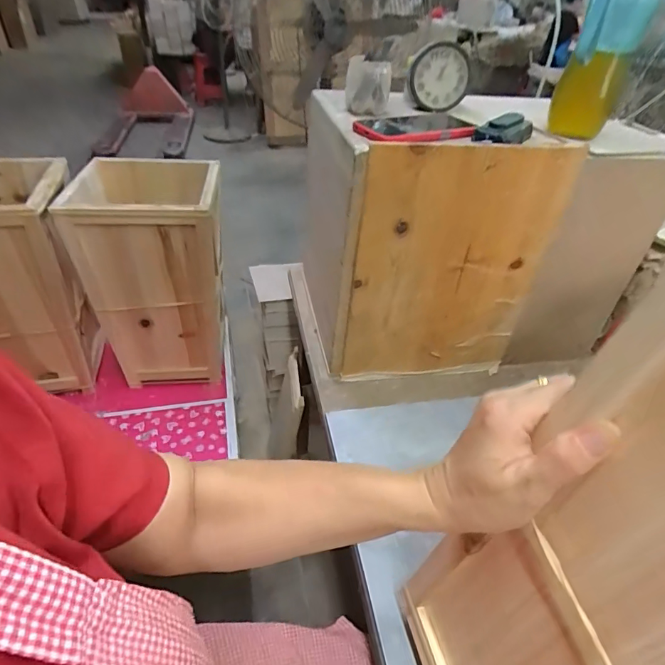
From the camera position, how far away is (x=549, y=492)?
24.7 centimetres

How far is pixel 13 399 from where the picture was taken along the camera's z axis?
20.8cm

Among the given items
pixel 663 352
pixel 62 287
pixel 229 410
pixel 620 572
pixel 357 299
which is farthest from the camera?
pixel 229 410

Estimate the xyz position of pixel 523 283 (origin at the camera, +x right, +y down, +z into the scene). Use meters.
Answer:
(0.288, -0.074, 0.658)

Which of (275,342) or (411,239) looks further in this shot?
(275,342)

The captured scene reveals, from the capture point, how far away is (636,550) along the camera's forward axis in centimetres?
22.3

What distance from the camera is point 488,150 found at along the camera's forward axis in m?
0.51

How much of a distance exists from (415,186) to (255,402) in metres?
1.02

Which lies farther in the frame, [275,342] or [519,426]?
[275,342]

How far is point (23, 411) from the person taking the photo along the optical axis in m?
0.21

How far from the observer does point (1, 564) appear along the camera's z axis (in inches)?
6.90

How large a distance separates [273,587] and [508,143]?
41.50 inches

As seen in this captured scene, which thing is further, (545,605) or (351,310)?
(351,310)

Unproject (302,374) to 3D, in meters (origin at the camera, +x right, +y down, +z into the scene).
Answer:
(-0.073, 0.102, 1.051)

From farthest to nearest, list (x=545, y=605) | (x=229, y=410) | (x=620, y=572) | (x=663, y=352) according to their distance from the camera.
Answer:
(x=229, y=410) → (x=545, y=605) → (x=620, y=572) → (x=663, y=352)

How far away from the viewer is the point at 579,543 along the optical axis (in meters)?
0.25

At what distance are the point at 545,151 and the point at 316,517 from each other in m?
0.49

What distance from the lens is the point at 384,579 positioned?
47.4 cm

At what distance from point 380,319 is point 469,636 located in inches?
15.79

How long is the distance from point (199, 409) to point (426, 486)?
754 millimetres

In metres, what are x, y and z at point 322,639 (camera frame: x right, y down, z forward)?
(-0.012, 0.350, 0.497)

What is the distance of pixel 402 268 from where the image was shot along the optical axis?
598 mm
